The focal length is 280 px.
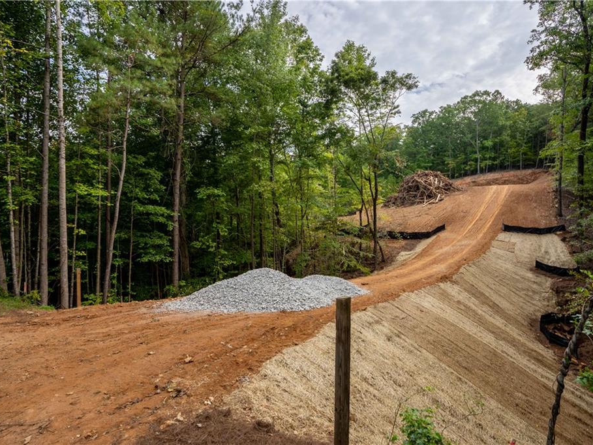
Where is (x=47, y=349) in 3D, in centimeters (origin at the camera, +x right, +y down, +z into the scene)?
(-436, 223, 510)

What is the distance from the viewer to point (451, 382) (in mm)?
5643

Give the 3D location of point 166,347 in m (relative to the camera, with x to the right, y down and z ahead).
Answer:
(-2.22, 2.15, 4.91)

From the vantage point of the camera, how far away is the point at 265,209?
1511 centimetres

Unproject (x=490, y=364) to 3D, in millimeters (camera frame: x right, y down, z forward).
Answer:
(4816, 3521, 6824)

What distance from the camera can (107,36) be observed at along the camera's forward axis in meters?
10.3

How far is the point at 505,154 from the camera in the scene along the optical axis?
41935mm

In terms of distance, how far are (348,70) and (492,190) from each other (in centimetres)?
2222

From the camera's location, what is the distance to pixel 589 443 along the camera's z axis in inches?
215

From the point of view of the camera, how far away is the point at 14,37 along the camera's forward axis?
9.83 meters

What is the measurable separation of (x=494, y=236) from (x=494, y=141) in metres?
31.7

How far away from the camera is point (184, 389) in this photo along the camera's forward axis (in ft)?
12.3

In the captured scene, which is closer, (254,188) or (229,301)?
(229,301)

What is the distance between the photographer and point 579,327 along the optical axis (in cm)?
251

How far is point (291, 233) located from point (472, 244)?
10.9m

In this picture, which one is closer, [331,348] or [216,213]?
[331,348]

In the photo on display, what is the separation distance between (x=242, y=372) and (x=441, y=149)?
5190cm

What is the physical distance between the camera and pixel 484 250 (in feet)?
49.7

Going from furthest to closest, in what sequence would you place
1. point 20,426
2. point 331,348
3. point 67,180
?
point 67,180 → point 331,348 → point 20,426

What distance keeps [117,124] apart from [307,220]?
1000cm

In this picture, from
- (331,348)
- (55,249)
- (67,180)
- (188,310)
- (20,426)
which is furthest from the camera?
(55,249)

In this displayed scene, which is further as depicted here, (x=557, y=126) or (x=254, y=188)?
(x=557, y=126)

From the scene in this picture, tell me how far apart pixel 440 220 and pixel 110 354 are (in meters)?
22.4
